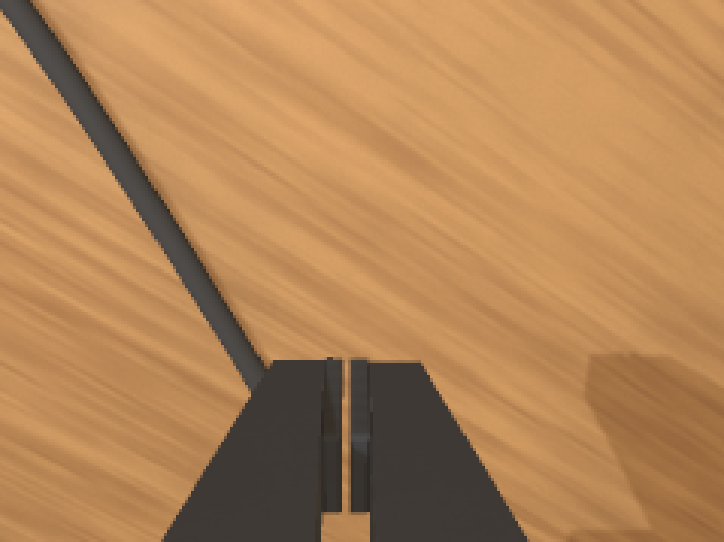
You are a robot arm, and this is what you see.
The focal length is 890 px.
> The spot at pixel (477,43) — depth?
A. 0.195 meters
B. 0.093 meters
A.
> how far is it the spot at pixel (586,131) to the spot at pixel (25,331)
A. 0.146 meters
B. 0.071 meters
C. 0.102 meters
D. 0.050 meters
A.
> Camera distance of the spot at pixel (25,331)?
A. 0.225 meters
B. 0.413 meters
A.
> The spot at pixel (571,437): how much farther than the spot at pixel (586,131)?
A. 0.040 meters
B. 0.022 meters
A.
